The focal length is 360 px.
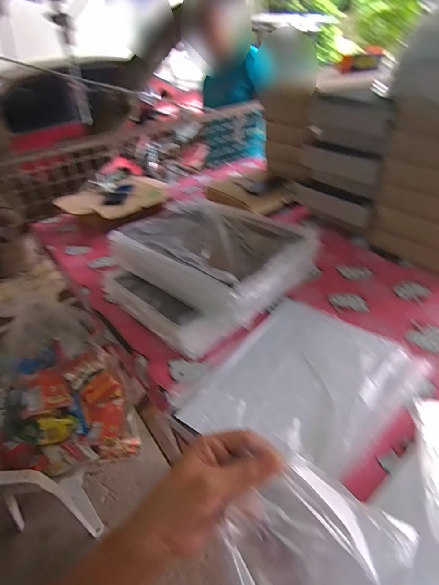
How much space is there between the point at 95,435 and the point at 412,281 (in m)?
1.002

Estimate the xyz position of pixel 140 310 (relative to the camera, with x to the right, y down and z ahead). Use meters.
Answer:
(-0.165, 0.037, 0.752)

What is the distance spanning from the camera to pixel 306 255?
793mm

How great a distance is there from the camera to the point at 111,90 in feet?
5.614

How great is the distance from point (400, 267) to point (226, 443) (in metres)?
0.831

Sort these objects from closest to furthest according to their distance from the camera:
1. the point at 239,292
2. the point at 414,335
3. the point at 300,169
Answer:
the point at 239,292 → the point at 414,335 → the point at 300,169

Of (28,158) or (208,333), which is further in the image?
(28,158)

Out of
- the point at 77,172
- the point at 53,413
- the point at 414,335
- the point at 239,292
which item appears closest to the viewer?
the point at 239,292

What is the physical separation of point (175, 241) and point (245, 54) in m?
1.873

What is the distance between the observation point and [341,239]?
3.496 feet

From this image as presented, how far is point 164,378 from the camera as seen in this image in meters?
0.690

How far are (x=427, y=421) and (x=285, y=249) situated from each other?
0.416 m

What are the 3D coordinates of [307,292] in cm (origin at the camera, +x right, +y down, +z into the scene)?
(21.5, 0.1, 87.4)

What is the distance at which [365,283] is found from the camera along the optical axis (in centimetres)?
89.7

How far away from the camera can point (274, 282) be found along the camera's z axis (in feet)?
2.430

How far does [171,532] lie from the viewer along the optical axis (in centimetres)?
27.2

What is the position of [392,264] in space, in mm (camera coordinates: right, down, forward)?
(466, -75, 963)

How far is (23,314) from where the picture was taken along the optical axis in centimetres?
121.3

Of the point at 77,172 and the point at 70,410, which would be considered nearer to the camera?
the point at 70,410

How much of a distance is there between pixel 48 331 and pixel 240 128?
48.08 inches

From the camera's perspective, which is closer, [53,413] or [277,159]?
[53,413]

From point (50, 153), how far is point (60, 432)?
3.172 ft

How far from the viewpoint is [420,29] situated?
2.503ft
